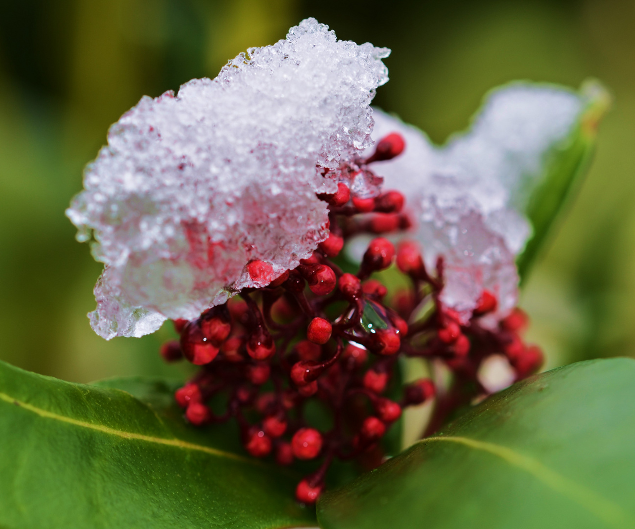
Please determine how far apart the berry cluster @ column 337, row 342 and the unripe red berry bud @ column 197, row 345 are.
15 millimetres

Verify: width of the berry cluster @ column 337, row 342 > 70 millimetres?
no

